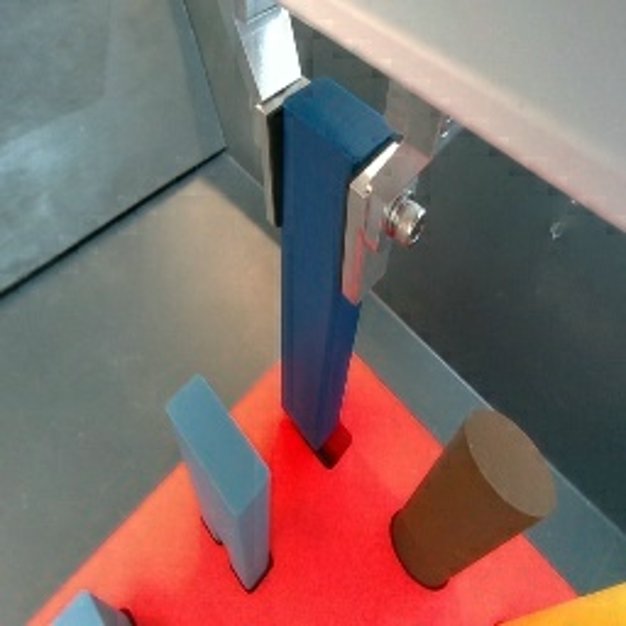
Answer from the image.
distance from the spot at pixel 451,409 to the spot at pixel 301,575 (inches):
6.7
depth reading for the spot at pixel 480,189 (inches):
10.9
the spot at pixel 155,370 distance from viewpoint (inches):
12.1
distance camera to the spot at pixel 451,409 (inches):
12.3
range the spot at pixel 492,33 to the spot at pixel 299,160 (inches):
3.1
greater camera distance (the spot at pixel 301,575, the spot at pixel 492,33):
spot at pixel 301,575
